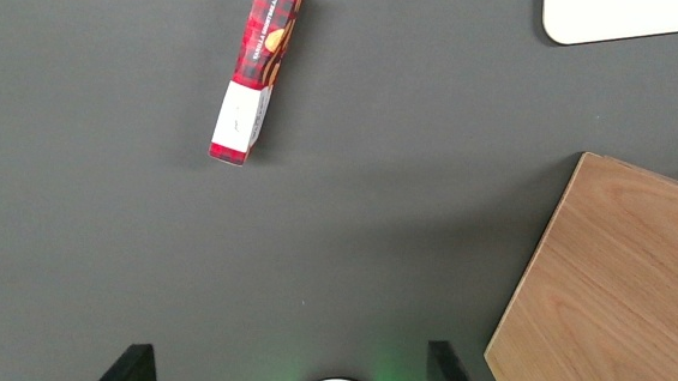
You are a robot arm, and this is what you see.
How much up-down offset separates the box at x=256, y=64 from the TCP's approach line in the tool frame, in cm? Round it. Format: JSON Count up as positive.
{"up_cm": 14}
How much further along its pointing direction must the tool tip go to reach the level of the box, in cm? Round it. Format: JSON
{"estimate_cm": 36}
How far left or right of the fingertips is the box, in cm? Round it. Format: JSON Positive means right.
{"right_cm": -6}
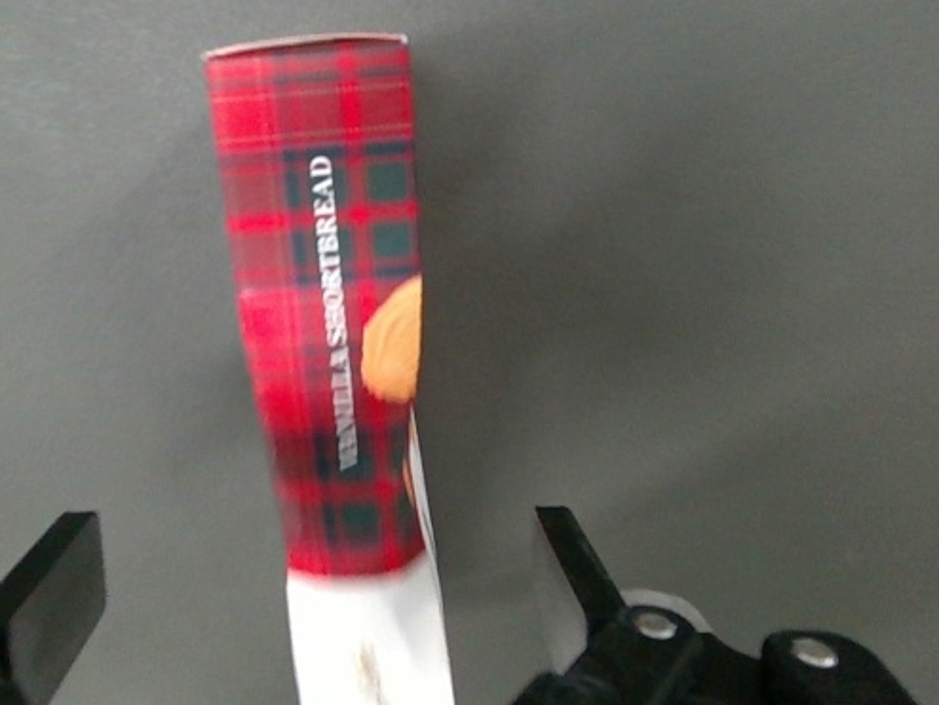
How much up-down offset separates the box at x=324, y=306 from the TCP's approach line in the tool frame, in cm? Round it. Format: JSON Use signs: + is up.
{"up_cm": 5}
